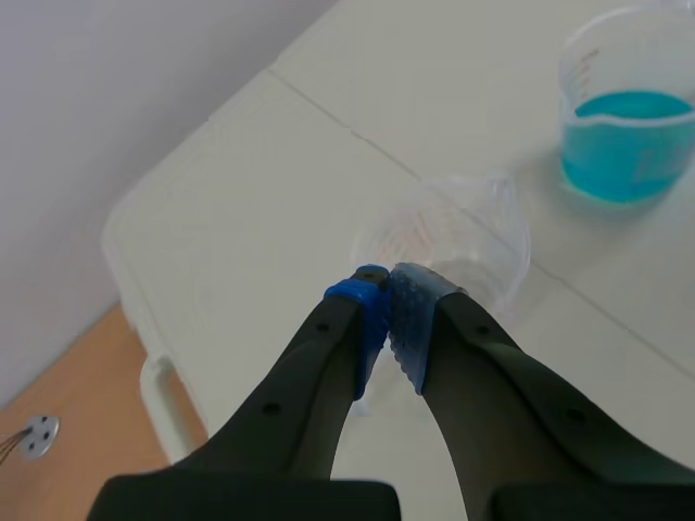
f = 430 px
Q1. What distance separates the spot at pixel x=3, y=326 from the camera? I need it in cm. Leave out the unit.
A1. 65.9

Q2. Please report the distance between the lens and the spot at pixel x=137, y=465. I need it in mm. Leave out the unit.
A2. 595

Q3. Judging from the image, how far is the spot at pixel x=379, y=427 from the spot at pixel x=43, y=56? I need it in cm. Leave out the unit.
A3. 55.6

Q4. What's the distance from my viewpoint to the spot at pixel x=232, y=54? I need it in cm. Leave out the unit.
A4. 62.0

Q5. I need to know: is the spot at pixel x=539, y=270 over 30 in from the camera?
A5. no

